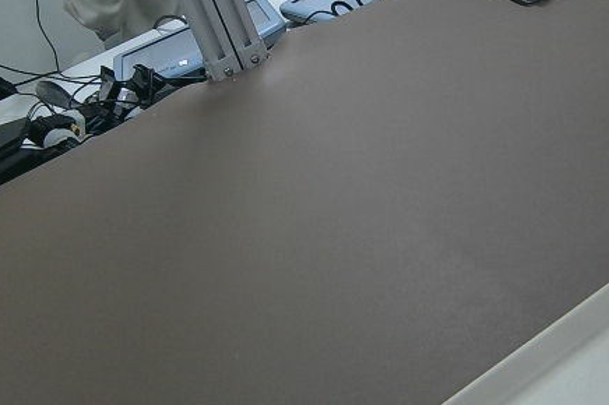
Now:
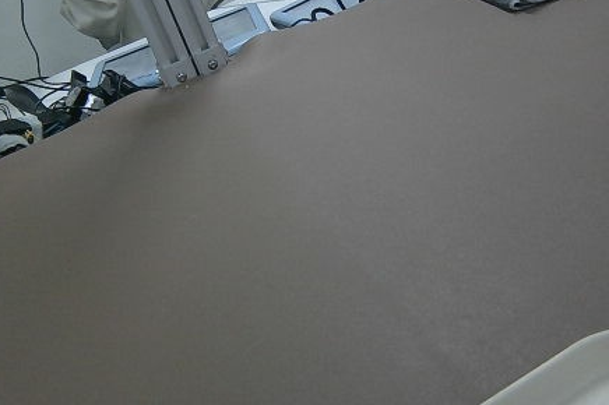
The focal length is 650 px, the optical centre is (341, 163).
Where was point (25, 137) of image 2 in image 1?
[72, 131]
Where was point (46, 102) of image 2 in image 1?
[79, 97]
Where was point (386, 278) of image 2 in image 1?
[459, 234]
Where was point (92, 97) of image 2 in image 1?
[125, 90]
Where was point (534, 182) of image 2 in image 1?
[568, 152]
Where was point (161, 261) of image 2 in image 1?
[258, 232]
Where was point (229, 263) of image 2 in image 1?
[321, 229]
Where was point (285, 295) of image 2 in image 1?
[377, 251]
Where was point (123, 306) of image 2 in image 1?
[237, 269]
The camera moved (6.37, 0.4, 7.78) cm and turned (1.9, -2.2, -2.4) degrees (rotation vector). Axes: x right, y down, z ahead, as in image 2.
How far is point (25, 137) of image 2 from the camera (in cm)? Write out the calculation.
Same point in image 1: (72, 131)
Lens distortion: small
Without the rotation = (72, 131) rotated by (-1.9, 2.2, 2.4) degrees = (102, 142)
Disparity in x = 102 - 25 = 77 px
Pixels from centre = 102 - 341 = -239 px
Depth = (focal length * move right - pixels from centre * move ahead) / disparity = (650 * 6.37 - (-239) * 7.78) / 77 = (4140.5 - (-1859.42)) / 77 = 5999.92 / 77 = 77.9 cm
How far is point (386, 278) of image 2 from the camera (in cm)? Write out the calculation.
Same point in image 1: (459, 234)
Lens distortion: small
Without the rotation = (459, 234) rotated by (-1.9, 2.2, 2.4) degrees = (482, 262)
Disparity in x = 482 - 386 = 96 px
Pixels from centre = 482 - 341 = 141 px
Depth = (focal length * move right - pixels from centre * move ahead) / disparity = (650 * 6.37 - 141 * 7.78) / 96 = (4140.5 - 1096.98) / 96 = 3043.52 / 96 = 31.7 cm
